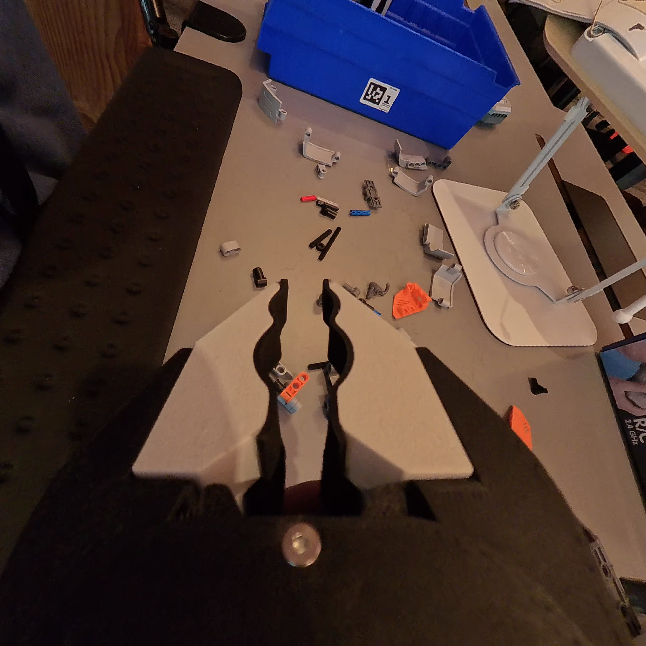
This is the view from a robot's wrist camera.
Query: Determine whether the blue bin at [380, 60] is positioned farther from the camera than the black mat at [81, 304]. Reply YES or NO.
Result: YES
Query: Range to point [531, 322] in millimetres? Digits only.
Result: 366
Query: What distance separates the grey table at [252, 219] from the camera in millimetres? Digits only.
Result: 290
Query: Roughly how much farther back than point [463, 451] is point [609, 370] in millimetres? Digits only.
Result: 300
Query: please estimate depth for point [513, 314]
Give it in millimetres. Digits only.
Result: 362
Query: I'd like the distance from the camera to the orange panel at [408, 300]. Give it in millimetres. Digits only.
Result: 316
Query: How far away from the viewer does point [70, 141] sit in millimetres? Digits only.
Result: 238
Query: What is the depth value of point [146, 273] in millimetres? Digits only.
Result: 212
